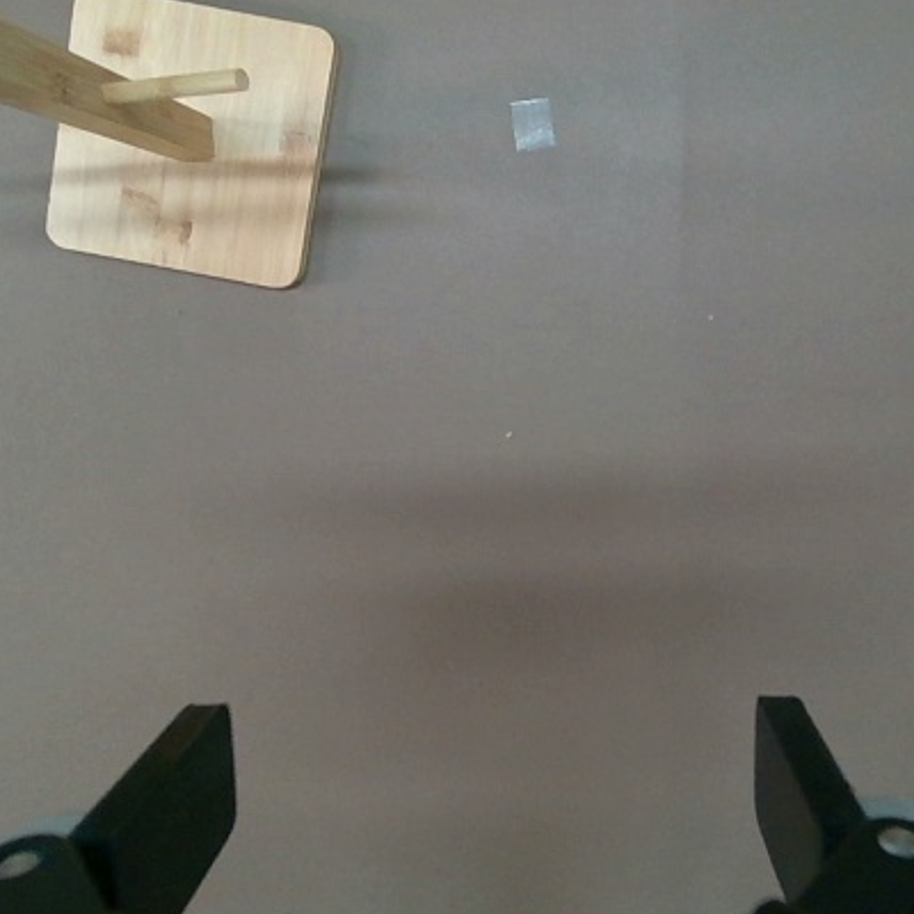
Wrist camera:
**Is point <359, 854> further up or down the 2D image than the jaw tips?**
down

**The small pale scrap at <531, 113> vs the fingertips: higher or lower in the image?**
higher

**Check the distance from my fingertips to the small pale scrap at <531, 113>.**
44.1 cm

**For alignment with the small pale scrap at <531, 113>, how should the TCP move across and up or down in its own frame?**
0.5 cm left, 19.6 cm up

